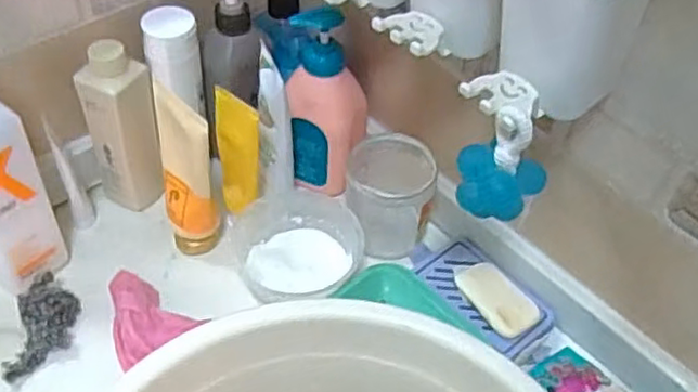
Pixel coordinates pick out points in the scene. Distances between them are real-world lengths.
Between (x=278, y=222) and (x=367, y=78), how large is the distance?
16.7cm

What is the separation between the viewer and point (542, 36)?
455 mm

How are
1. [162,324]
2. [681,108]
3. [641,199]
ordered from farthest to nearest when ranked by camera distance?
1. [162,324]
2. [641,199]
3. [681,108]

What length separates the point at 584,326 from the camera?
643 millimetres

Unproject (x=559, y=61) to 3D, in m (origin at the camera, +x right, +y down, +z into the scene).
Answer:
(0.129, -0.082, 0.454)

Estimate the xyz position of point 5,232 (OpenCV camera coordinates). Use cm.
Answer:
(-28.0, 3.0, 60.7)

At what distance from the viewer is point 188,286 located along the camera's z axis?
67.9 cm

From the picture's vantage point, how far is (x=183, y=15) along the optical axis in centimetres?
64.3

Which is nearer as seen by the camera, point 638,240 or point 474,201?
point 474,201

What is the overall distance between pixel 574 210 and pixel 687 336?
0.419 ft

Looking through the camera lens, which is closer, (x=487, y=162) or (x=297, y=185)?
(x=487, y=162)

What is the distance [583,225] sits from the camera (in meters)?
0.603

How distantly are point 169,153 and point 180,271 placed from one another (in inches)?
4.69

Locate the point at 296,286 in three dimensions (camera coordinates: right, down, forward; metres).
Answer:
(-0.047, 0.081, 0.665)

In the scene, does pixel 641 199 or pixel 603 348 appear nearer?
pixel 641 199

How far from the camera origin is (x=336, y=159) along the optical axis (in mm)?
709

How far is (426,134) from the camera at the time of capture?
717 mm

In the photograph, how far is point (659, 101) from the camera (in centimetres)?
49.5

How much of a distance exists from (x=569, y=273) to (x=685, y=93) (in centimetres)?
20.5

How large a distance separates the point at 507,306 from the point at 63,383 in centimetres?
37.6

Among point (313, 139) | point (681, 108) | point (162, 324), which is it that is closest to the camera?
point (681, 108)

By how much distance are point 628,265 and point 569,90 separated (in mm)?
193

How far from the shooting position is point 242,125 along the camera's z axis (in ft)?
2.079
